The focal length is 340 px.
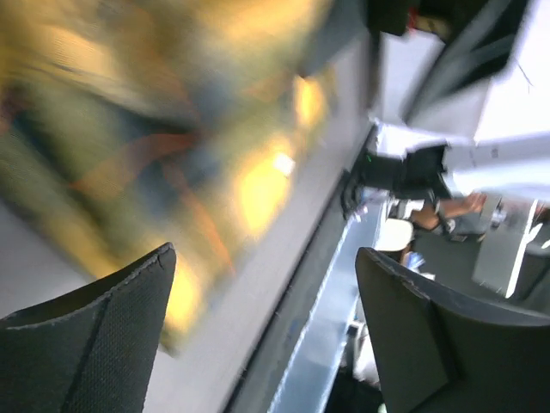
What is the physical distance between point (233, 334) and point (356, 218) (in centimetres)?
41.7

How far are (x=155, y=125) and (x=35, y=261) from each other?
0.248 ft

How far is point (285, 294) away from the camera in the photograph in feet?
1.291

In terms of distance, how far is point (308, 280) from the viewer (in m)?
0.458

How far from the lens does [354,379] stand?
3.252ft

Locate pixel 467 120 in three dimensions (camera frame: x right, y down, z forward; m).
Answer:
(0.290, -0.133, 0.504)

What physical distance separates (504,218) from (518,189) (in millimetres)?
772

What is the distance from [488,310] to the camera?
7.6 cm

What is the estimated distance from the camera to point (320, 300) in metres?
0.535

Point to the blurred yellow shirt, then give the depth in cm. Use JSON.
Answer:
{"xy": [129, 129], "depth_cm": 14.7}

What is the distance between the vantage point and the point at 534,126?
658mm

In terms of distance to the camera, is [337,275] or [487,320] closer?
[487,320]

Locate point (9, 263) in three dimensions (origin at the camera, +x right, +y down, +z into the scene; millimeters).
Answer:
(-95, 20, 119)

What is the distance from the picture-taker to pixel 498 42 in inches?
8.27

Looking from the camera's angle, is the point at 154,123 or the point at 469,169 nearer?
the point at 154,123

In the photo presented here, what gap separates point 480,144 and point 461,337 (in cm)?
49.2

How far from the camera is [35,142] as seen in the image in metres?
0.116

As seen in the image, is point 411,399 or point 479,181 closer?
point 411,399
